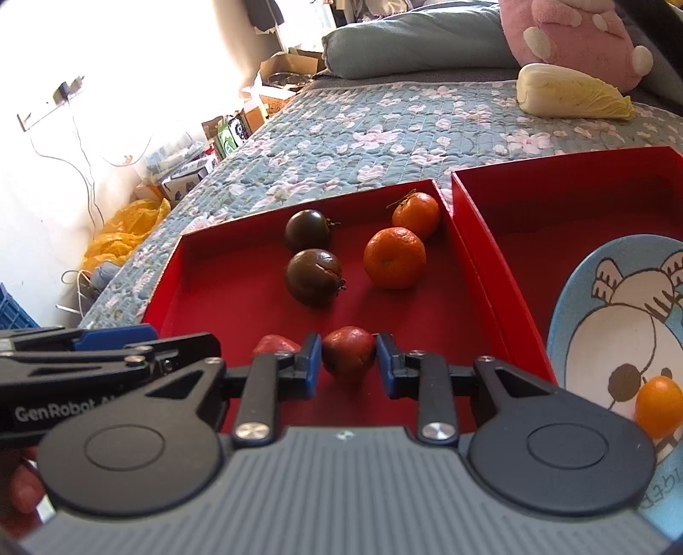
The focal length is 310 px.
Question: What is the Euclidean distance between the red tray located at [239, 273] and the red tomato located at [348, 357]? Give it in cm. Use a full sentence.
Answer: The segment joining the red tray located at [239, 273] and the red tomato located at [348, 357] has a length of 16.5 centimetres.

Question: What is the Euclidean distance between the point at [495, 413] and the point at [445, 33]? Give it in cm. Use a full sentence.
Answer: The segment joining the point at [495, 413] and the point at [445, 33] has a length of 75.0 centimetres.

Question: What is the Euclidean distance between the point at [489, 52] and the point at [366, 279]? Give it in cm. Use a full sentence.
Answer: The segment joining the point at [489, 52] and the point at [366, 279] has a length of 63.6 centimetres.

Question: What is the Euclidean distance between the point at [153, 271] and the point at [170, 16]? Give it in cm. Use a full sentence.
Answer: The segment joining the point at [153, 271] and the point at [170, 16] has a length of 163.1 centimetres.

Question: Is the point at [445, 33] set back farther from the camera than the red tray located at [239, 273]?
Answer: Yes

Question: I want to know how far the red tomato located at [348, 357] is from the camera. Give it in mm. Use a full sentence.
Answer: The distance from the camera to the red tomato located at [348, 357] is 131 millimetres.

